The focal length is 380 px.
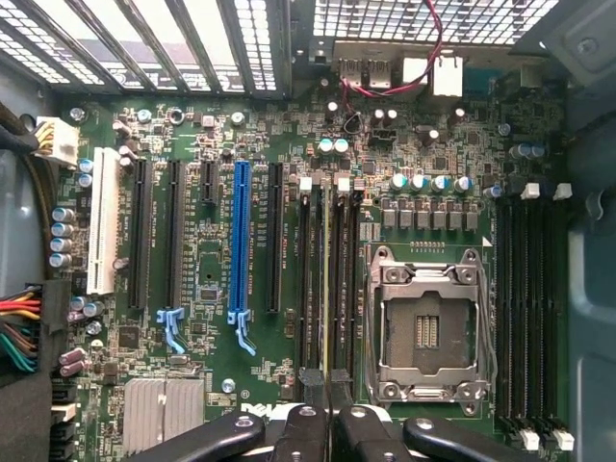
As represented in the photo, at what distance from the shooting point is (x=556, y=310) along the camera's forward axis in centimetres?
23.6

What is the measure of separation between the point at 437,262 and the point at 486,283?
0.113ft

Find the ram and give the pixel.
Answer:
(327,288)

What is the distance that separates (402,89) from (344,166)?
0.182 feet

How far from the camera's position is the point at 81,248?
0.232m

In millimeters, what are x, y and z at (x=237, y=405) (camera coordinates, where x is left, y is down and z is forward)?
(43, 104, 231)

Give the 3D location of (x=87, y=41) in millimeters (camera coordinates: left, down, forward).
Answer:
(107, -94, 182)

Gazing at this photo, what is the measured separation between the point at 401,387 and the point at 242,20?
215mm

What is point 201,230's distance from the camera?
0.235 m

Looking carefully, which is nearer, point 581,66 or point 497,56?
point 581,66

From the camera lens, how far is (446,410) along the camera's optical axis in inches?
9.20

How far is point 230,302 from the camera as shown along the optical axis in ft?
0.741

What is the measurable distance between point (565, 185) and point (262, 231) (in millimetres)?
185

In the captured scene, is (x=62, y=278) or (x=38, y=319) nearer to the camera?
(x=38, y=319)

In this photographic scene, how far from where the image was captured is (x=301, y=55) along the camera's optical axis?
221mm

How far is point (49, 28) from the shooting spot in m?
0.170

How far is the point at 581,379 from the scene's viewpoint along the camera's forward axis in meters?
0.228

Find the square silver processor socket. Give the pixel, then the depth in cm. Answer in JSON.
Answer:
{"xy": [425, 327], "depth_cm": 23.5}
